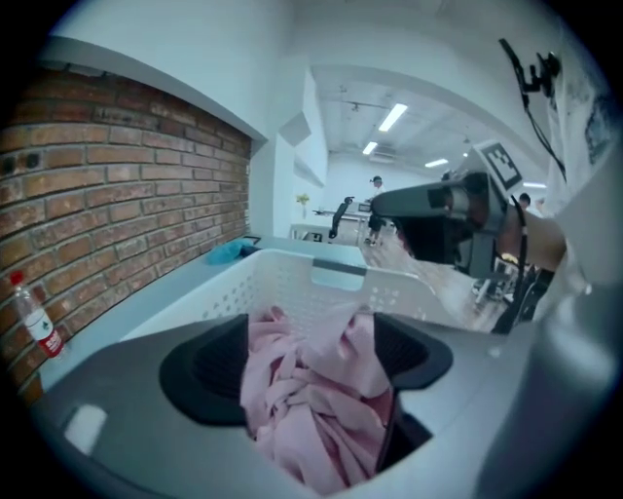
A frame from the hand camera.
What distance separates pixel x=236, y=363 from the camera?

The camera is 0.06 meters from pixel x=236, y=363.

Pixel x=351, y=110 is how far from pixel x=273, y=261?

3.82 meters

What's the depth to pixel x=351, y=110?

Close to 2.49 meters.

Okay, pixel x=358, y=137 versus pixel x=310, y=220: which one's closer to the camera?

I'd say pixel x=310, y=220.

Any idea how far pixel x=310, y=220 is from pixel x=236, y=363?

Roughly 1.66 meters.

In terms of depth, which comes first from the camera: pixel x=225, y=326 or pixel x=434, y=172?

Pixel x=225, y=326, it seems.

